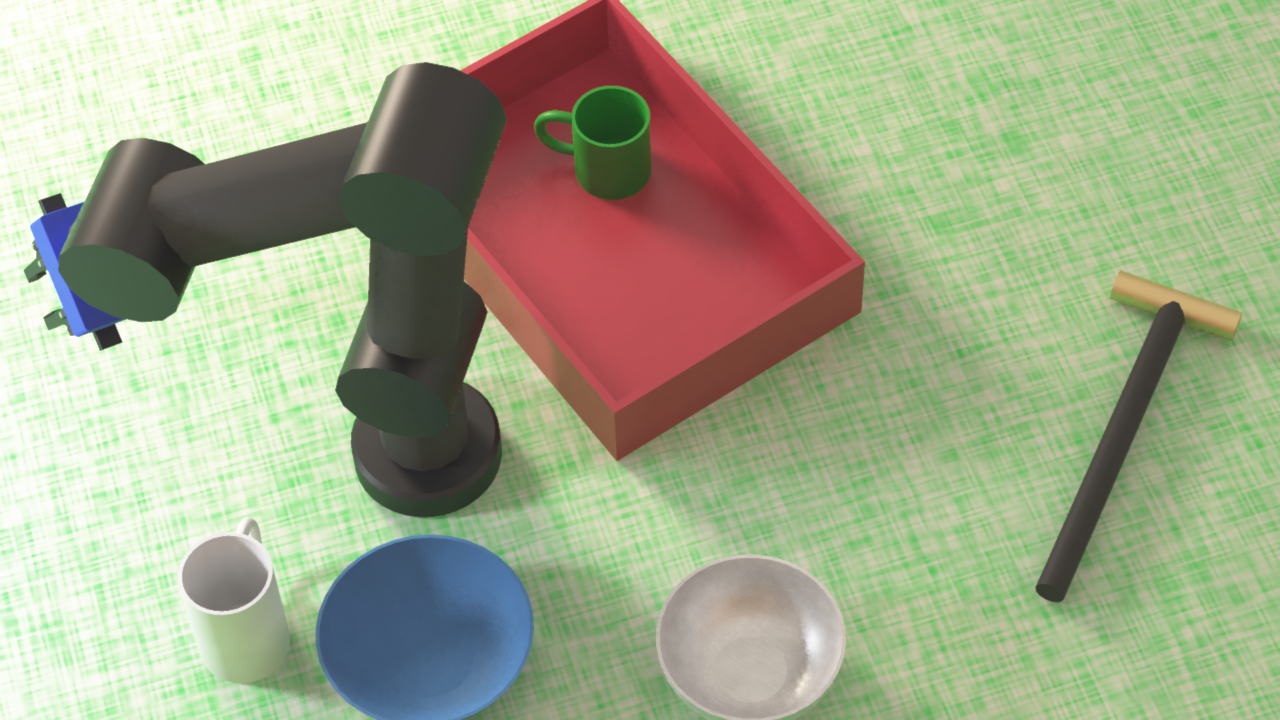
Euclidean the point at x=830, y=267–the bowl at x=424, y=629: 1.6 feet.
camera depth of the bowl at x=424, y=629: 7.7 feet.
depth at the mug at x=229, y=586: 7.7 feet.
